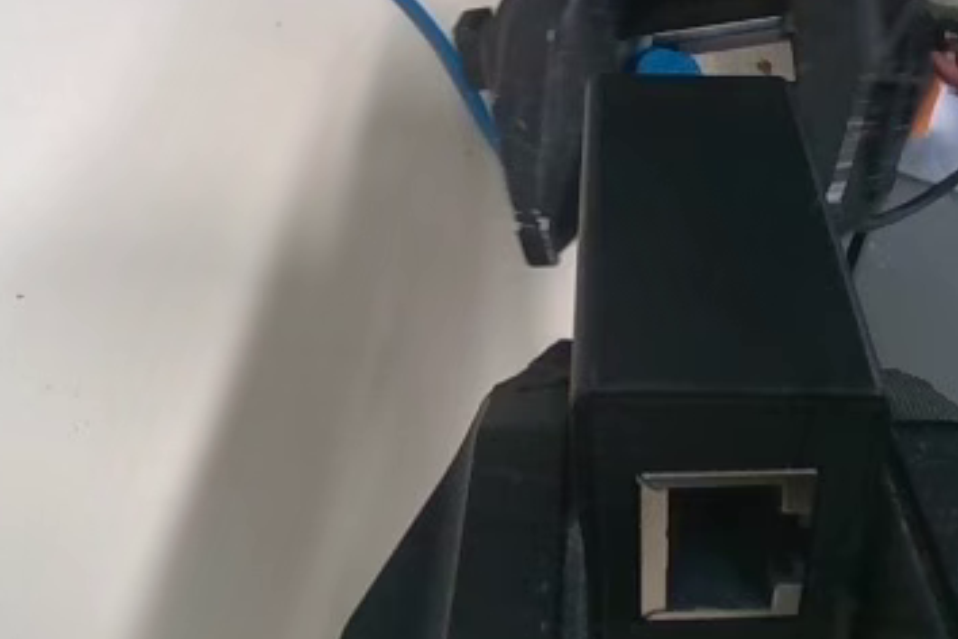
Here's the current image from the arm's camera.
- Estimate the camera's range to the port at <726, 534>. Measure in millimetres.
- Approximately 73 mm.
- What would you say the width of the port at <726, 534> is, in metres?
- Looks like 0.011 m.
